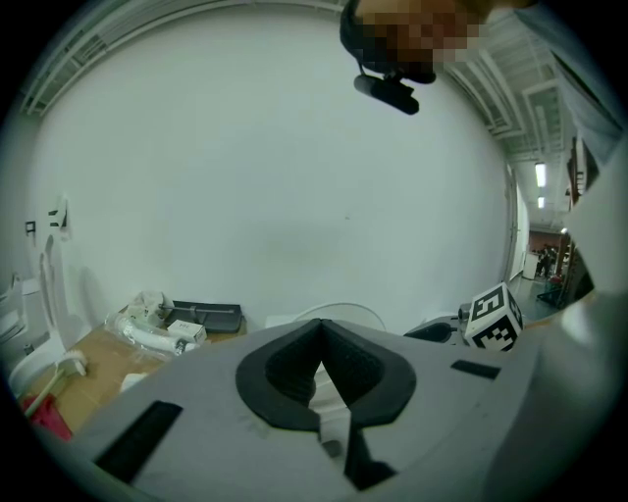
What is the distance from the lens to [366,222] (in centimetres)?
56.3

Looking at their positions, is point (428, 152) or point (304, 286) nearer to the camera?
point (304, 286)

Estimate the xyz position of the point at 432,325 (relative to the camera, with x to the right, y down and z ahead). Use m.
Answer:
(0.222, 0.142, 0.218)

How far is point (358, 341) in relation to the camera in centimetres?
7.4

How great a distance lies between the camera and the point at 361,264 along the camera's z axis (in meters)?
0.581

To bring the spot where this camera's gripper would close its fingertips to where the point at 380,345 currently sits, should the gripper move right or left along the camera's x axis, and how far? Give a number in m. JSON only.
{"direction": "right", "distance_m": 0.027}

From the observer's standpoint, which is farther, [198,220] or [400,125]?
[400,125]

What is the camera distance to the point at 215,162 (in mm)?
409

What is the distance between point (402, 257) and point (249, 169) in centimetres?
72.5

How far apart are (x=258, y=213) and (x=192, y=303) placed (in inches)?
16.50

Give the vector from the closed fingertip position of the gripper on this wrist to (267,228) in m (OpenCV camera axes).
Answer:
(-0.168, -0.125, 0.376)

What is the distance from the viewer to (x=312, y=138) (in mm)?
471

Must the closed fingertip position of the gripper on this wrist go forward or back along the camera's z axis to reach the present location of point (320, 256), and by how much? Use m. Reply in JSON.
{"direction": "forward", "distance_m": 0.429}

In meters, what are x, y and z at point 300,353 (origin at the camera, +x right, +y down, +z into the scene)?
(-0.009, 0.066, 0.082)

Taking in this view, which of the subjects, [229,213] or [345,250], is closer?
[229,213]

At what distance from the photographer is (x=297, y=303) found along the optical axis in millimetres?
545

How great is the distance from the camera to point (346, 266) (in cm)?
56.8

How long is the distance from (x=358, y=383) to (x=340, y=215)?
51.7 centimetres

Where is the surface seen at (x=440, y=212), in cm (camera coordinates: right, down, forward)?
(69.2, -20.9, 66.1)

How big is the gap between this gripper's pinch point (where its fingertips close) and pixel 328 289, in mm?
468

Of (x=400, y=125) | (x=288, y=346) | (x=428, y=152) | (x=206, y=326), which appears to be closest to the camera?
(x=288, y=346)

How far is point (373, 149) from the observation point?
52.9 cm

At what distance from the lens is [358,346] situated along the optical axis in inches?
2.75

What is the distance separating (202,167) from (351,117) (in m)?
0.614

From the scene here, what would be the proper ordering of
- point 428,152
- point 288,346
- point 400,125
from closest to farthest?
1. point 288,346
2. point 400,125
3. point 428,152

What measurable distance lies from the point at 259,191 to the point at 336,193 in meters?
0.270

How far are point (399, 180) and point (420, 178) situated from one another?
15.2 cm
